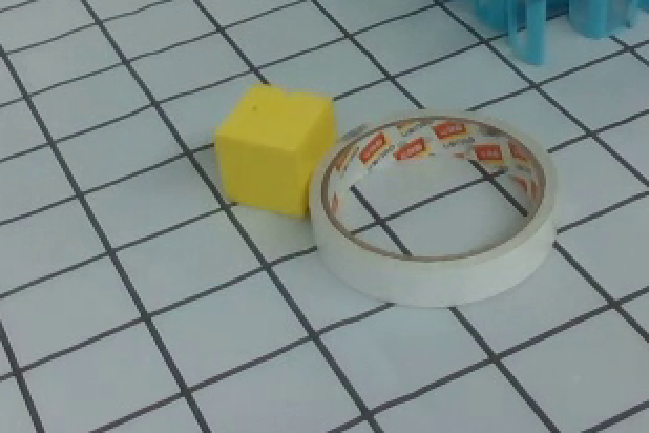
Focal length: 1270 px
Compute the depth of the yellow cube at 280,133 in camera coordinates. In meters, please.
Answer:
0.480 meters from the camera.
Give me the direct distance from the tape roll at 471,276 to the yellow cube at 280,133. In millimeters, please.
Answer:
roughly 91 millimeters
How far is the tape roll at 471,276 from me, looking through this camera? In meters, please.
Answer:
0.444 meters.
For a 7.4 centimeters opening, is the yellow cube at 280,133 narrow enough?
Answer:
yes
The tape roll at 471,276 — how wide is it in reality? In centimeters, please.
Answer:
About 8.8 centimeters.
